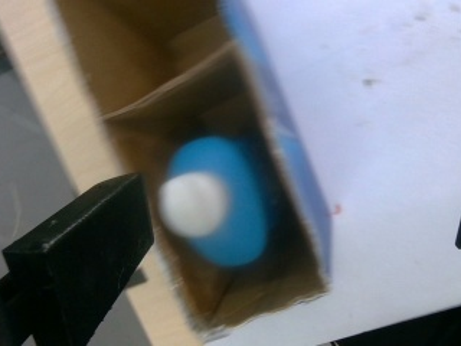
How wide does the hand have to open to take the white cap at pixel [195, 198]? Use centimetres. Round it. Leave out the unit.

3

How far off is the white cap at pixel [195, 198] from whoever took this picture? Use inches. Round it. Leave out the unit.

6

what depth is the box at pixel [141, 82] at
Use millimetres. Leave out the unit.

257

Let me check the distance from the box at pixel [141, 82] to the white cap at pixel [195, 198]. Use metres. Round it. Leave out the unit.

0.15

